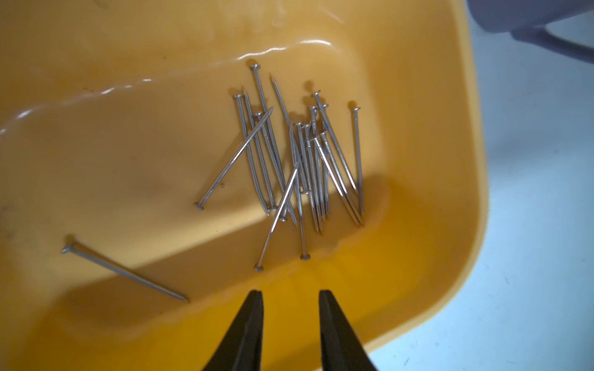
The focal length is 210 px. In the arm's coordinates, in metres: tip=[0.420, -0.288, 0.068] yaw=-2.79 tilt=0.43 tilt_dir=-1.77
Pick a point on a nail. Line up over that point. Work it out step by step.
Nail: pixel (269, 112)
Going straight down, the gripper lands at: (276, 250)
Offset right in the picture ≈ -0.003 m
Offset up in the picture ≈ 0.086 m
Picture right, in the arm's axes = (cos(yaw), sin(yaw)) = (cos(-2.79), sin(-2.79)) = (-0.939, -0.344)
Picture up, in the arm's axes = (-sin(yaw), cos(yaw)) = (0.344, -0.939)
Move = offset right × picture right + offset up × picture up = -0.003 × (-0.939, -0.344) + 0.086 × (0.344, -0.939) = (0.032, -0.080) m
New position = tip + move = (0.420, -0.288) + (0.032, -0.080) = (0.452, -0.368) m
Distance to move = √(0.032² + (-0.080)²) = 0.086 m
Already lined up (within 0.02 m)? 0.086 ≥ 0.02, so no
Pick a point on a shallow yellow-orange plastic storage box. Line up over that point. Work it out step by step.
Shallow yellow-orange plastic storage box: pixel (120, 75)
Going straight down, the gripper lands at: (276, 250)
Offset right in the picture ≈ -0.083 m
Offset up in the picture ≈ 0.102 m
Picture right, in the arm's axes = (cos(yaw), sin(yaw)) = (cos(-2.79), sin(-2.79)) = (-0.939, -0.344)
Picture up, in the arm's axes = (-sin(yaw), cos(yaw)) = (0.344, -0.939)
Move = offset right × picture right + offset up × picture up = -0.083 × (-0.939, -0.344) + 0.102 × (0.344, -0.939) = (0.113, -0.067) m
New position = tip + move = (0.420, -0.288) + (0.113, -0.067) = (0.533, -0.355) m
Distance to move = √(0.113² + (-0.067)²) = 0.131 m
Already lined up (within 0.02 m)? 0.131 ≥ 0.02, so no
